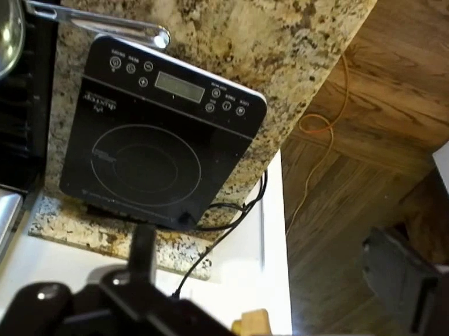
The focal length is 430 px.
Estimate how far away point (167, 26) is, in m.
0.650
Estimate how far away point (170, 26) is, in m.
0.649
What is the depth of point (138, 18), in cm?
64.4
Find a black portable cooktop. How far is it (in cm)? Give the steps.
Location: (167, 120)
Opposite edges: (75, 112), (236, 163)
Span in the image = √((236 − 75)² + (163 − 112)²) = 169 px
Real span ≈ 29.0 cm
Depth = focal length × real span / span in the image = 430 × 29.0 / 169 = 73.8 cm
